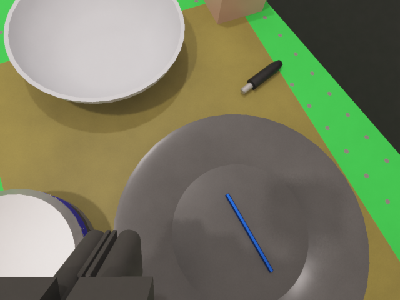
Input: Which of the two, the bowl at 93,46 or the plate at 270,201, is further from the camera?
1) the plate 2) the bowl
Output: 2
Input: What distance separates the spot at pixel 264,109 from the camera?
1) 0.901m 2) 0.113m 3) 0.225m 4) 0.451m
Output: 3
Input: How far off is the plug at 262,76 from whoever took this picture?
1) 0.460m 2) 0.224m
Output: 2
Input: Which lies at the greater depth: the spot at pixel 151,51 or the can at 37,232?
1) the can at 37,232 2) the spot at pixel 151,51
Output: 2
